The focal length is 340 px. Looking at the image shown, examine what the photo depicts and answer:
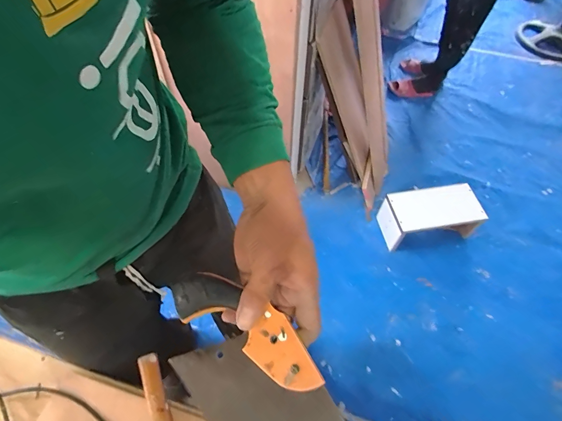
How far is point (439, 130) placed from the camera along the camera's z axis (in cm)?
193.5

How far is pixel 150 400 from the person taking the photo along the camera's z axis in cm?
56.9

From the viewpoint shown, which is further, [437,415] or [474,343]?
[474,343]

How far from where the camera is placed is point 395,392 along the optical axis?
117.6cm

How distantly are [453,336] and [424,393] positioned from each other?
23.6 centimetres

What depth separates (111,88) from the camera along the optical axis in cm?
21.0

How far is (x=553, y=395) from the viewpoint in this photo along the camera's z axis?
1.17 meters

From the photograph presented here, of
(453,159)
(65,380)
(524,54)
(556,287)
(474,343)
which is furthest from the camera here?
(524,54)

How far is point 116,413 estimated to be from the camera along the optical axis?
0.57m

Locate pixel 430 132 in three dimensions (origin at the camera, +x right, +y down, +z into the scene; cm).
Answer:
(84.4, -43.8, 190.5)

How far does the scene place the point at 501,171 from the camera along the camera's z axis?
1737mm

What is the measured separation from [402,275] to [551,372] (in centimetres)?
58.6

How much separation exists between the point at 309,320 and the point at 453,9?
1.84m

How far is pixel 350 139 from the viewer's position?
146.6 centimetres

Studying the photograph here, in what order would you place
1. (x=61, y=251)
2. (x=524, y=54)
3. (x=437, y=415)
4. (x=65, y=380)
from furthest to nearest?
(x=524, y=54)
(x=437, y=415)
(x=65, y=380)
(x=61, y=251)

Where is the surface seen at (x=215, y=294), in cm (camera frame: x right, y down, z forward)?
(-6.5, 8.4, 33.5)

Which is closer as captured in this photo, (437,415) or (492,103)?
(437,415)

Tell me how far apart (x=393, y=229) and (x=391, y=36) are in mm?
1651

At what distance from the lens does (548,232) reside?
1523mm

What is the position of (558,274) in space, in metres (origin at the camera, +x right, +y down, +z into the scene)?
(1.156, 0.269, 1.411)

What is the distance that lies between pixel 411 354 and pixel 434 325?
147 mm

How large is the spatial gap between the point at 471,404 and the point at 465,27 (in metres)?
1.56

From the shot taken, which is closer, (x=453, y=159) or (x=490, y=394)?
(x=490, y=394)
